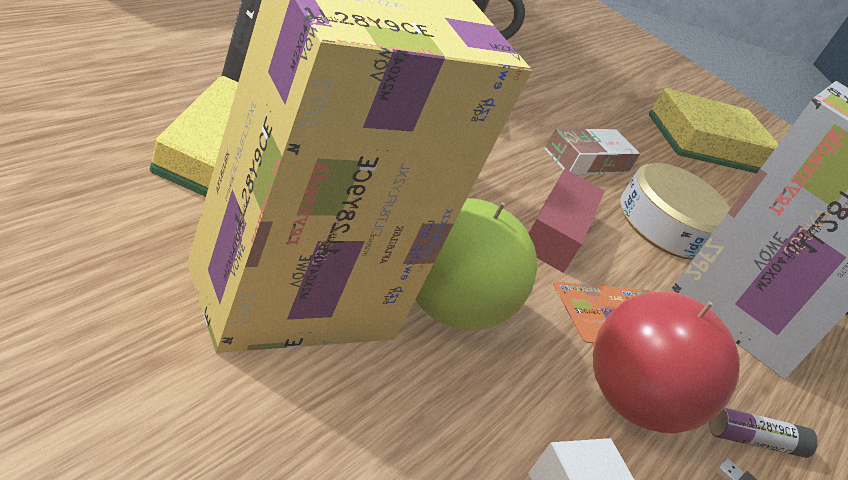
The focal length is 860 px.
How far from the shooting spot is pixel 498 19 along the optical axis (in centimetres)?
90.7

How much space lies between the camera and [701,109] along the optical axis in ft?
2.734

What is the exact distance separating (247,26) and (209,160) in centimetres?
11.5

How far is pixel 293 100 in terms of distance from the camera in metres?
0.340

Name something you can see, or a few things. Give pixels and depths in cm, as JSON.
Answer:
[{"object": "can", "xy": [672, 208], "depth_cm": 64.3}, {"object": "sponge", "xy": [712, 131], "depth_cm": 80.1}]

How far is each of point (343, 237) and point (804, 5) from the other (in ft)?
14.313

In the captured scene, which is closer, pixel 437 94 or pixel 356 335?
pixel 437 94

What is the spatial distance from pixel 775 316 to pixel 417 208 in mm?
302

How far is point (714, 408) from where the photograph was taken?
460 millimetres

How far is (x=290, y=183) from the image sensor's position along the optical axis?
0.361 m

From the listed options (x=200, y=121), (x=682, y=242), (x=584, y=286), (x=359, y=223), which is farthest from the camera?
(x=682, y=242)

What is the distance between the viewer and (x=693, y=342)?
0.453 meters

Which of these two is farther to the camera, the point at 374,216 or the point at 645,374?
the point at 645,374

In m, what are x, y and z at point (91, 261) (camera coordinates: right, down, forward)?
(-0.168, 0.011, 0.434)

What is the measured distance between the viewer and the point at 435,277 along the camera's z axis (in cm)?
46.1

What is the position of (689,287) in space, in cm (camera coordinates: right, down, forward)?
(18.8, 3.4, 60.7)

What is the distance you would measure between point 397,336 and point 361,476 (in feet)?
0.325

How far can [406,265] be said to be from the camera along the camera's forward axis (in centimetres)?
43.1
